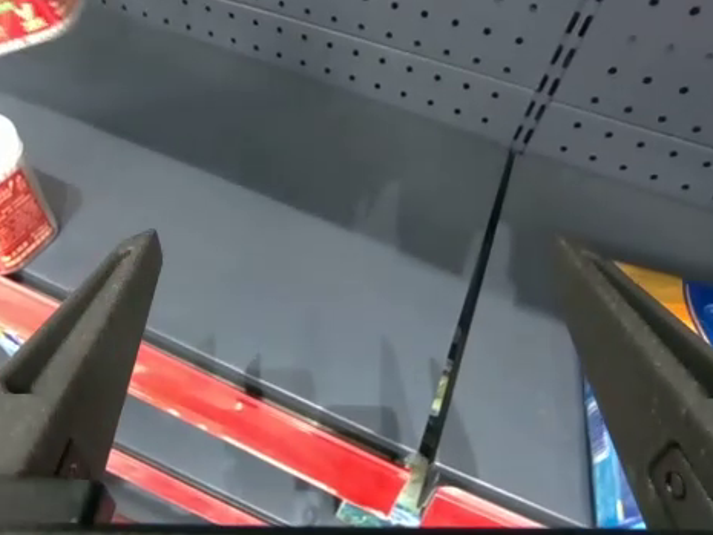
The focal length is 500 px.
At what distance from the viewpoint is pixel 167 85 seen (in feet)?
1.402

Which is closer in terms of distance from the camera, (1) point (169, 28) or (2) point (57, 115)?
(2) point (57, 115)

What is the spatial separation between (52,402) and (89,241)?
28.8 cm

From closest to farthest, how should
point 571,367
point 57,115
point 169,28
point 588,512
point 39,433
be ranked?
1. point 39,433
2. point 588,512
3. point 571,367
4. point 57,115
5. point 169,28

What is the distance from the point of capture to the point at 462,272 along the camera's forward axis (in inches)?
14.03

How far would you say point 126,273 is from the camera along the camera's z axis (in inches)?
3.95

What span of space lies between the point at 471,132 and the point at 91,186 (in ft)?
1.024

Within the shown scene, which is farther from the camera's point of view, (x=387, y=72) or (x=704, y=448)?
(x=387, y=72)

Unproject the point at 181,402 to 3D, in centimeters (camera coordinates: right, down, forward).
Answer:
(-10.1, 7.9, 28.6)

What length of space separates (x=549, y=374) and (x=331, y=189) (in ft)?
0.645

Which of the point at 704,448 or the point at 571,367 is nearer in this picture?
the point at 704,448

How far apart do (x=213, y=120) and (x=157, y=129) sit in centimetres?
4.7

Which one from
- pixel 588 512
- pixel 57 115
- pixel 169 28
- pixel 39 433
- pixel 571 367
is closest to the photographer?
pixel 39 433

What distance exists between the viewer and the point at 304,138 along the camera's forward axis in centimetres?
41.2

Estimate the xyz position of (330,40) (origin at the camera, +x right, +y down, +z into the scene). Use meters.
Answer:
(-0.022, -0.195, 0.430)

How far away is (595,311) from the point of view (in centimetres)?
10.7

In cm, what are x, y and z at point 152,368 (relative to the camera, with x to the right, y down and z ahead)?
(-11.9, 6.0, 28.7)

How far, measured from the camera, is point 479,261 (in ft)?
1.202

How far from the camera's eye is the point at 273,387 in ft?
0.943

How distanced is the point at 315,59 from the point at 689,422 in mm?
434

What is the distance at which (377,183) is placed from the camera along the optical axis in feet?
1.295

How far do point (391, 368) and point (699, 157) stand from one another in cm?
28.7

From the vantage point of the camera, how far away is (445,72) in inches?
16.32
